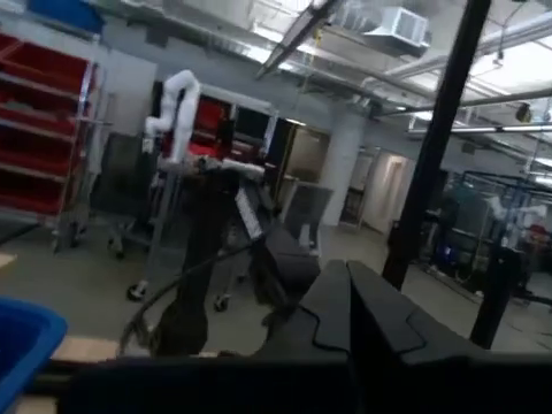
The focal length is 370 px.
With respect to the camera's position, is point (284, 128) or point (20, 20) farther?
point (284, 128)

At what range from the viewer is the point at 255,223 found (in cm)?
49.8

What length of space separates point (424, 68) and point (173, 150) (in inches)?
136.65

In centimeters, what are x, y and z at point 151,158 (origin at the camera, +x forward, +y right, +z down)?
(313.5, -100.3, -39.7)

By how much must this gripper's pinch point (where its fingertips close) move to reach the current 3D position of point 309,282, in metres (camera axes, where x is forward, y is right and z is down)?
(0.322, 0.019, 0.067)

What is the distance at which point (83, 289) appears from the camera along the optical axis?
2.944 metres

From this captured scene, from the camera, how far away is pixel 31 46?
3.553 m

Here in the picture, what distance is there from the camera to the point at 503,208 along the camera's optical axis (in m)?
5.132

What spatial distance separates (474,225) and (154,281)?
4.475 metres

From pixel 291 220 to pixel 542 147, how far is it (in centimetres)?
395.8

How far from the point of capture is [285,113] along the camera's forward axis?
5.321 m

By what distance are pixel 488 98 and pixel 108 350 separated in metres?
5.260

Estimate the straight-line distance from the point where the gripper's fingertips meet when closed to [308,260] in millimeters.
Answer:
349

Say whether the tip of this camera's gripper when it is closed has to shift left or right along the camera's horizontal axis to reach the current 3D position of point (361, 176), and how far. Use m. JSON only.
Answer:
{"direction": "right", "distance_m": 1.226}

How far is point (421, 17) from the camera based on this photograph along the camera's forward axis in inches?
147.20

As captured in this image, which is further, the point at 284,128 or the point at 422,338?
the point at 284,128

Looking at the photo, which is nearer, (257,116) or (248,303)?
(248,303)

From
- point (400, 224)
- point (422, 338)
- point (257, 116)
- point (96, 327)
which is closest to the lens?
point (422, 338)

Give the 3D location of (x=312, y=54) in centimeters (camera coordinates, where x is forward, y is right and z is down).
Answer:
(499.7, 49.8, -205.3)

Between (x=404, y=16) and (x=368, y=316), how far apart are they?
4.344m

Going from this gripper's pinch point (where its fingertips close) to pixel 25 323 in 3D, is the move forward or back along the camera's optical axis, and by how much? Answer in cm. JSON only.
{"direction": "forward", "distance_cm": 36.0}

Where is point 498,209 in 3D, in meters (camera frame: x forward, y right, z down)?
(5.155, 3.271, 0.041)

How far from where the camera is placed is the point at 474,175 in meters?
5.269

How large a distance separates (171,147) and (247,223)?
2592 millimetres

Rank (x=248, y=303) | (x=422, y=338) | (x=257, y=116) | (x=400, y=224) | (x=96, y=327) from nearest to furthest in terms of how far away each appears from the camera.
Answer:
(x=422, y=338)
(x=400, y=224)
(x=96, y=327)
(x=248, y=303)
(x=257, y=116)

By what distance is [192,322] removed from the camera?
0.645 m

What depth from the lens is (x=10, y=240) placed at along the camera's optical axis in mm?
3516
